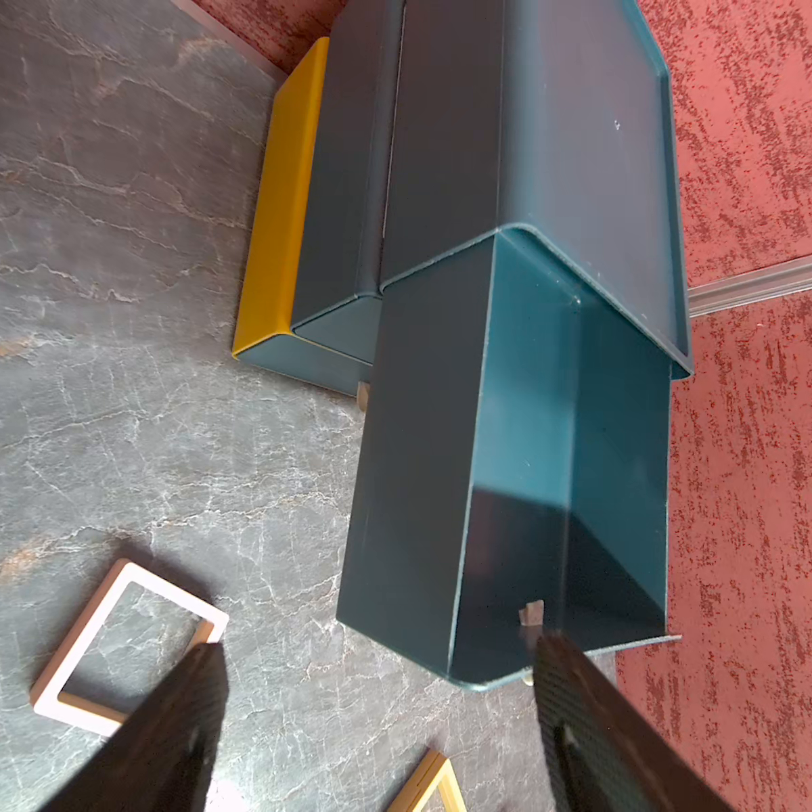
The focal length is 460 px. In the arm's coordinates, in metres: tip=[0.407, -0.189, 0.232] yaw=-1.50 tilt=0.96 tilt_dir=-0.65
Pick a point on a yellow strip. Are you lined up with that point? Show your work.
Yellow strip: pixel (294, 122)
Where the gripper would land if lowered vertically: (117, 564)
Offset right in the image ≈ 0.070 m
Offset up in the image ≈ 0.265 m
Image right, in the arm's axes = (cos(yaw), sin(yaw)) = (cos(-1.50), sin(-1.50)) = (0.071, -0.997)
Image up, in the arm's axes = (-sin(yaw), cos(yaw)) = (0.997, 0.071)
Move = offset right · image right + offset up · image up = 0.070 · (0.071, -0.997) + 0.265 · (0.997, 0.071) = (0.269, -0.051) m
Target = tip + move = (0.407, -0.189) + (0.269, -0.051) = (0.676, -0.240) m
Distance to move = √(0.269² + (-0.051)²) = 0.274 m
Lined up (within 0.02 m)? 0.274 ≥ 0.02, so no
